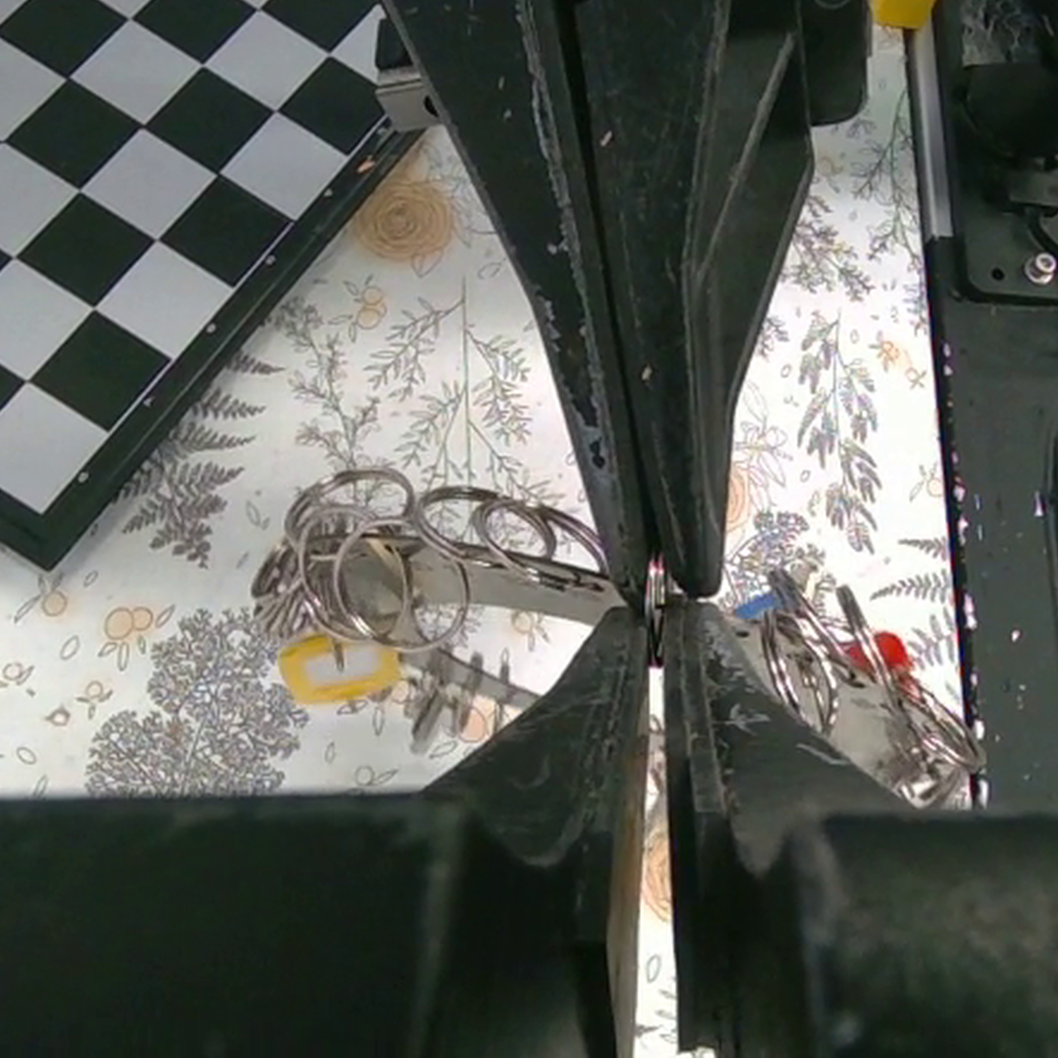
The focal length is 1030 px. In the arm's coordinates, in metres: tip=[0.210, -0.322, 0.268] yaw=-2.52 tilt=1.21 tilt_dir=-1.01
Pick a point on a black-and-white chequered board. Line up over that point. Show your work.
Black-and-white chequered board: at (27, 137)
Where the gripper would land: (668, 625)
Error right in the image ≈ -0.221 m
Error up in the image ≈ 0.229 m
Image right, in the arm's axes = (cos(yaw), sin(yaw)) = (cos(-2.52), sin(-2.52)) = (-0.813, -0.582)
Image up, in the arm's axes = (-sin(yaw), cos(yaw)) = (0.582, -0.813)
Move = error right × image right + error up × image up = -0.221 × (-0.813, -0.582) + 0.229 × (0.582, -0.813) = (0.313, -0.058) m
New position = tip + move = (0.210, -0.322) + (0.313, -0.058) = (0.523, -0.380) m
Distance to move = √(0.313² + (-0.058)²) = 0.318 m
Lined up before the move (within 0.02 m)? 0.318 ≥ 0.02, so no
